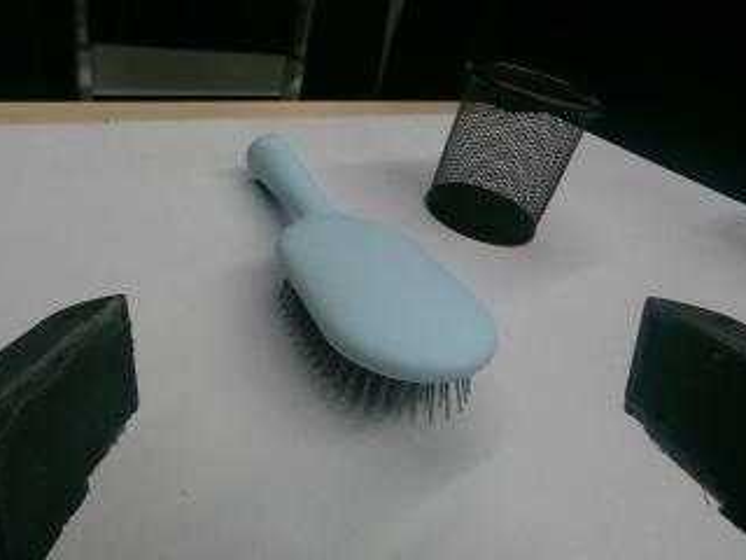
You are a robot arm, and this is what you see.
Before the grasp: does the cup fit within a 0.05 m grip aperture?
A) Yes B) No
B
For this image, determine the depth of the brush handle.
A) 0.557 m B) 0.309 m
B
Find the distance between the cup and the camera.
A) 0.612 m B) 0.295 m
B
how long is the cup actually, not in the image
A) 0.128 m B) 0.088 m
A
